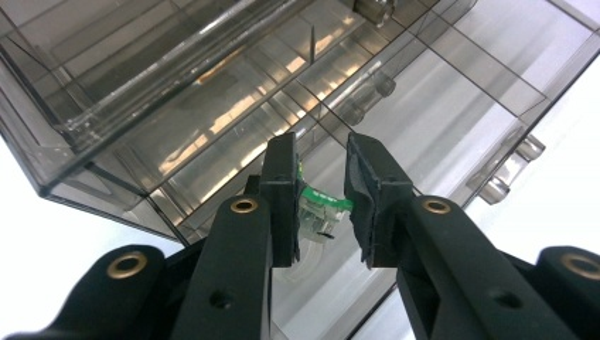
- the spot at (x=47, y=251) distance to camera: 6 inches.
- the spot at (x=457, y=218) distance to camera: 3 inches.
- the spot at (x=87, y=163) distance to camera: 3 inches.
- the spot at (x=419, y=54) distance to camera: 8 inches.
- the spot at (x=518, y=27) distance to camera: 8 inches.
- the spot at (x=511, y=91) distance to camera: 7 inches.
- the spot at (x=419, y=54) distance from the spot at (x=87, y=163): 8 inches.
